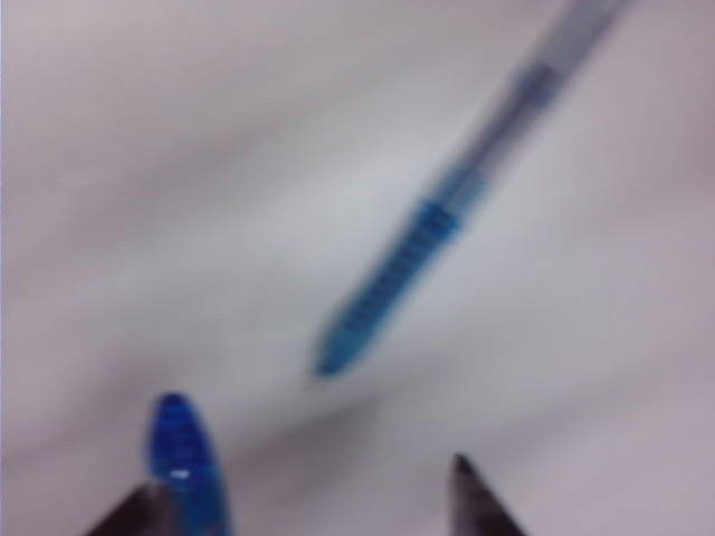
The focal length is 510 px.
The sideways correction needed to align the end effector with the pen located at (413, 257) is 2.0 cm right.
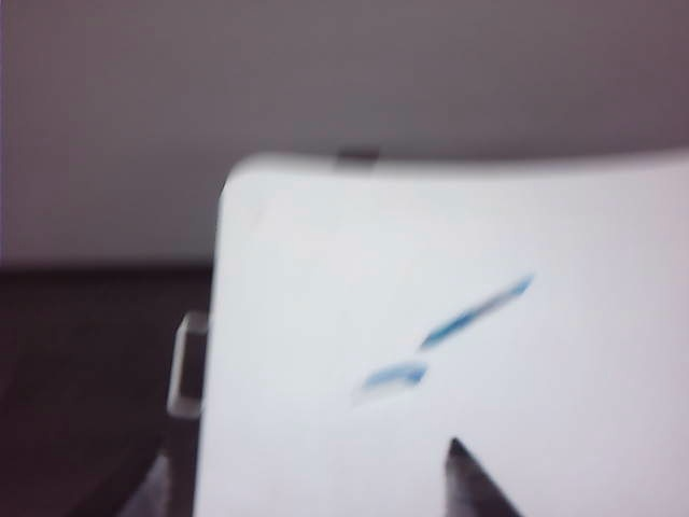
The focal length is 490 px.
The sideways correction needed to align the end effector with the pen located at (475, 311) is 12.5 cm right.
